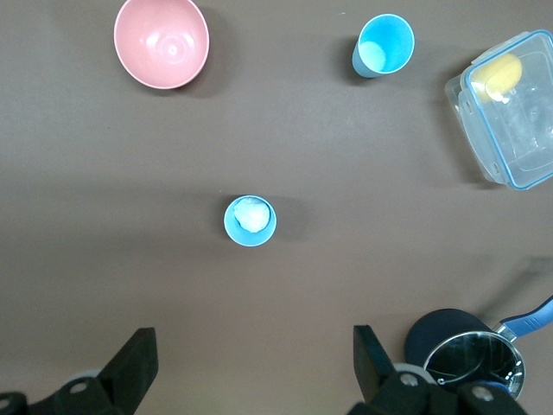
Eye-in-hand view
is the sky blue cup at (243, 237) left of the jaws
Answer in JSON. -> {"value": true}
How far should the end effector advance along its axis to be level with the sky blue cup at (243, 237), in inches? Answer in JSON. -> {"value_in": 14.4}
